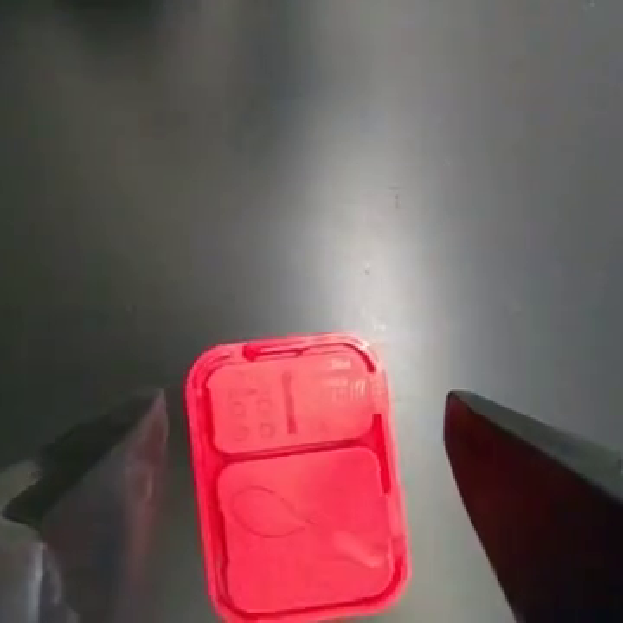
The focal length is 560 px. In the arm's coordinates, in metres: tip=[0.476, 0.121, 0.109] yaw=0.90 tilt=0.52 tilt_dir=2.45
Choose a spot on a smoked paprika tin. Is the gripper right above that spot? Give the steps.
Smoked paprika tin: pixel (298, 471)
Where the gripper would land: (301, 410)
Gap right in the image ≈ -0.001 m
Gap up in the image ≈ -0.013 m
Image right, in the arm's axes = (cos(yaw), sin(yaw)) = (cos(0.90), sin(0.90)) = (0.622, 0.783)
Image up, in the arm's axes = (-sin(yaw), cos(yaw)) = (-0.783, 0.622)
Move = gap right · image right + gap up · image up = -0.001 · (0.622, 0.783) + (-0.013) · (-0.783, 0.622) = (0.010, -0.009) m
New position = tip + move = (0.476, 0.121) + (0.010, -0.009) = (0.486, 0.112) m
Length of the move = √(0.010² + (-0.009)²) = 0.013 m
Lined up (within 0.02 m)? 0.013 < 0.02, so yes
